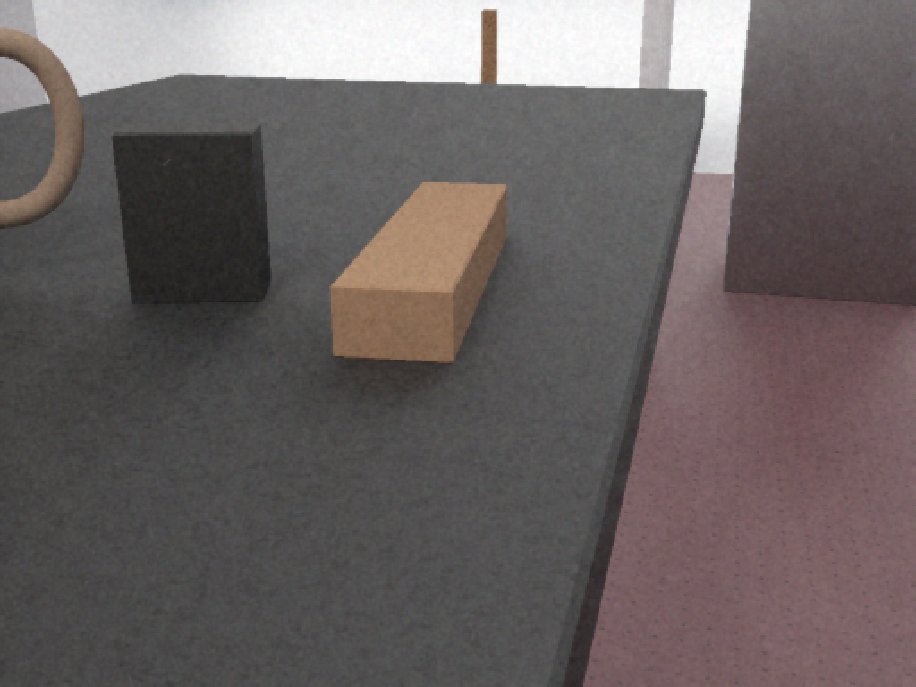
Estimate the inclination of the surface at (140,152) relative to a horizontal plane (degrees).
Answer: 90°.
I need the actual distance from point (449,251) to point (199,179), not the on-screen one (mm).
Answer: 85 mm.
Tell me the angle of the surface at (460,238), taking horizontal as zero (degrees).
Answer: 0°.
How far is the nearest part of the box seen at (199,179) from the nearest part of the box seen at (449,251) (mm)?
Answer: 37 mm.
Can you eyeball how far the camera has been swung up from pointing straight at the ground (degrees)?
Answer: 69°.
